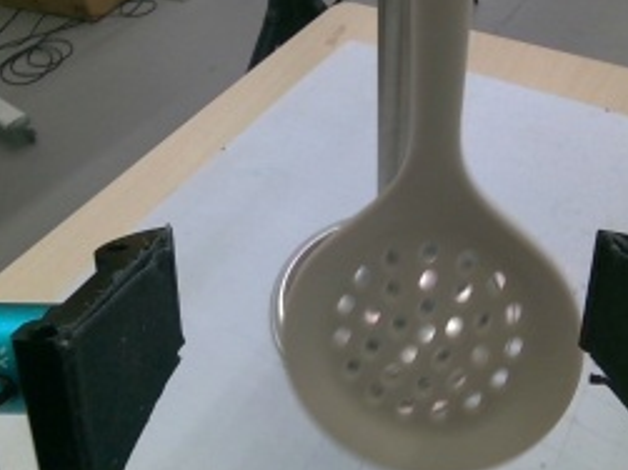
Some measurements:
Judge whether the perforated spoon bowl at pixel (431, 336) lies more than 7 cm away from the camera. Return a boolean.
=> true
how far away is pixel (41, 158) from the camera in this shot
[cm] Just the number.
=> 147.3
Pixel (128, 56) or pixel (469, 106), which one's closer?
=> pixel (469, 106)
Tell me the distance between the camera and pixel (276, 96). [cm] Just the number.
=> 52.1
distance camera pixel (283, 458)
[cm] Just the number.
=> 28.3
Which is at a greater distance from the camera, pixel (171, 71) or pixel (521, 411)?
=> pixel (171, 71)
Calculate the distance from pixel (41, 158) to the perforated spoon bowl at pixel (431, 336). [cm] Just the number.
=> 153.2
